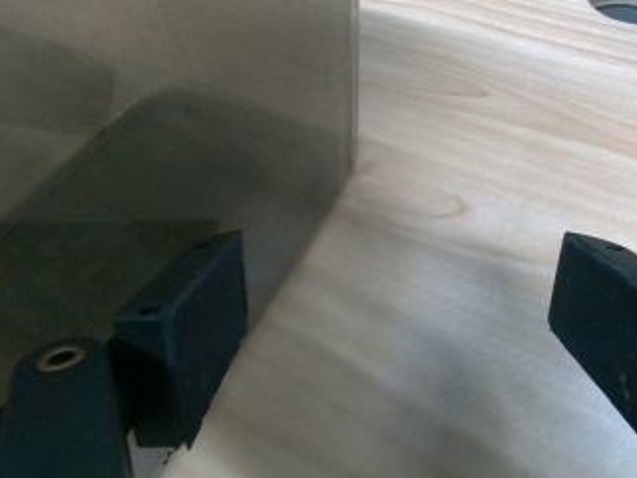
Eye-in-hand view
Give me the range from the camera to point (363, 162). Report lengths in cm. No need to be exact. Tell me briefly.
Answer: The depth of point (363, 162) is 18 cm.
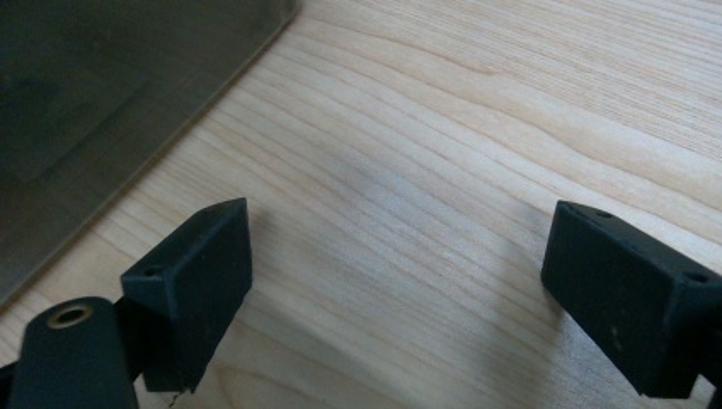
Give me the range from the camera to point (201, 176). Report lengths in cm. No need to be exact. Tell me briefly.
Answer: The depth of point (201, 176) is 12 cm.
